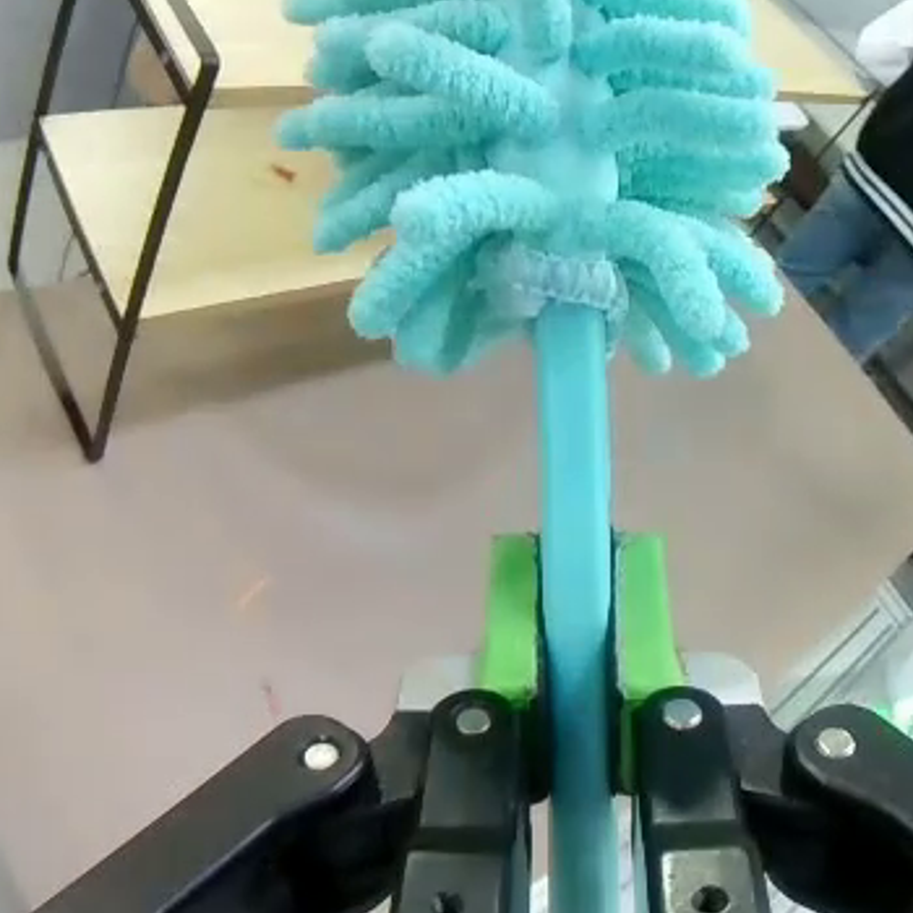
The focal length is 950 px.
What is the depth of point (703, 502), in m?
0.97
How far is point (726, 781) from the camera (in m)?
0.09
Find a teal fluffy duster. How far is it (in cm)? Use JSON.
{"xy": [543, 105], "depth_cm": 11.7}
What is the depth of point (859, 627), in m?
1.17
